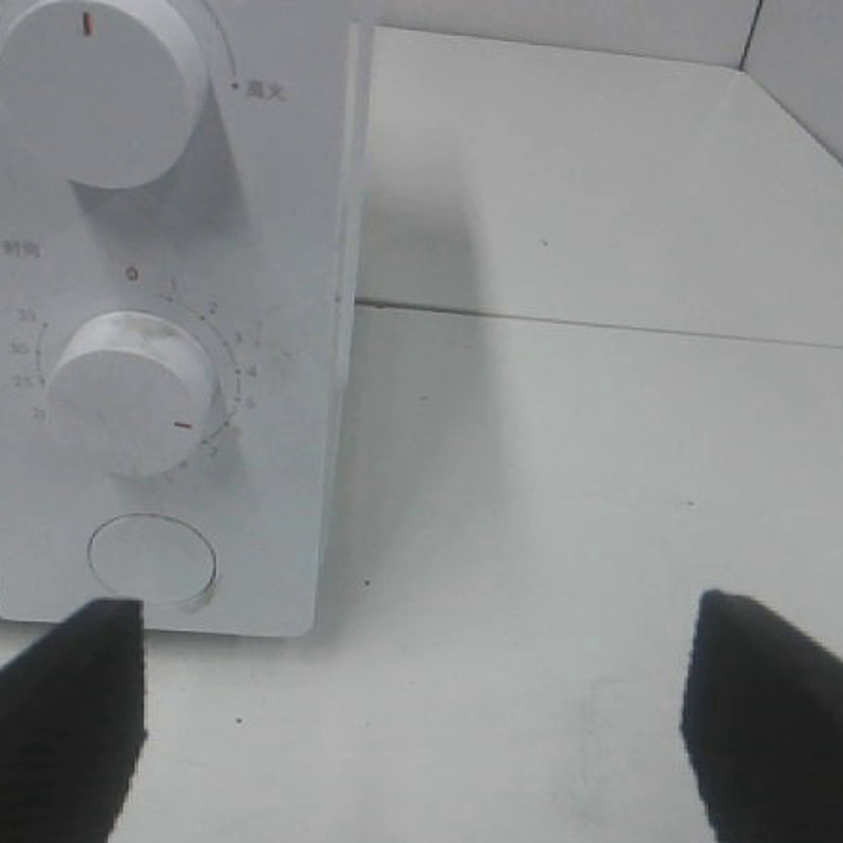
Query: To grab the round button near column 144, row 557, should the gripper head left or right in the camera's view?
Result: Left.
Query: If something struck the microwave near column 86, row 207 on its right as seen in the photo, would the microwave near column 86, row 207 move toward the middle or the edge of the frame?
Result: The edge.
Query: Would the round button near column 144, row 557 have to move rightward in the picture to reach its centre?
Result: Yes.
